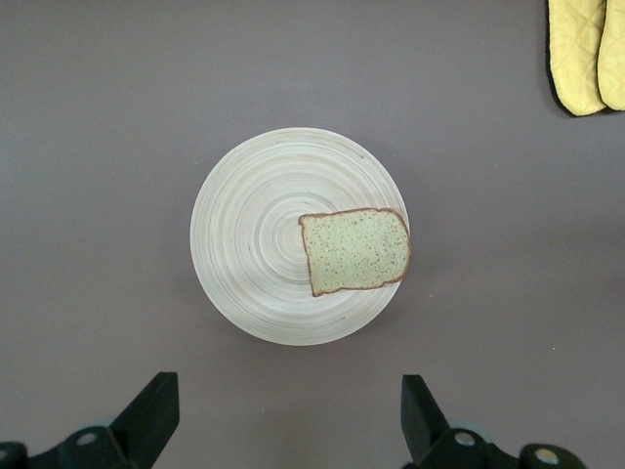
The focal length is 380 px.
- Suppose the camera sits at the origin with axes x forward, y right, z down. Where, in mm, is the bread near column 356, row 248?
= 509, 56, 13
